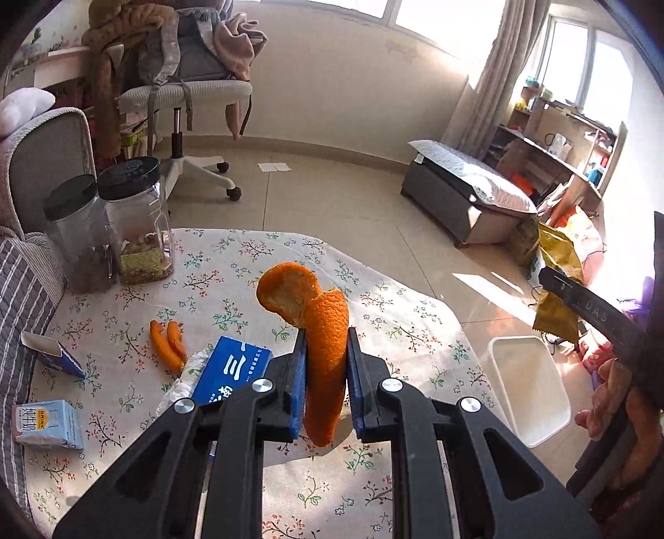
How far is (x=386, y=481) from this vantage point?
19.5cm

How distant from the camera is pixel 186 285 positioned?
0.327m

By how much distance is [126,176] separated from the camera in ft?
0.724

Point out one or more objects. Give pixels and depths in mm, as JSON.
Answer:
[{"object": "tabletop", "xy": [233, 270], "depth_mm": 369}, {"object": "peel", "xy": [321, 331], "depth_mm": 102}]

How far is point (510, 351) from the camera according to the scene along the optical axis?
421 mm

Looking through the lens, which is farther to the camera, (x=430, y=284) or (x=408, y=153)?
(x=408, y=153)

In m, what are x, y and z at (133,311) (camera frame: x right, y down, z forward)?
(-0.261, 0.050, 0.270)

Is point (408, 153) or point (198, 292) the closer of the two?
point (198, 292)

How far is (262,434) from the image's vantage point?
0.064 meters

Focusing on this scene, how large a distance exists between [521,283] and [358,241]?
941 millimetres

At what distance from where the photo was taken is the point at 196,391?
198 millimetres

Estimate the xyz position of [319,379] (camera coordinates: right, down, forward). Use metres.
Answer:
(-0.003, 0.043, 0.098)

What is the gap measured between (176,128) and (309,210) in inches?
27.16

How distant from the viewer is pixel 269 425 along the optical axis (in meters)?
0.065

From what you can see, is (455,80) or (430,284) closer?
(430,284)

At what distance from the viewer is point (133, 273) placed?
294 millimetres

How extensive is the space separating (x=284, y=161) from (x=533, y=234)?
1.574 m

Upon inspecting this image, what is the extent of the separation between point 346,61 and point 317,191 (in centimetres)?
93.1
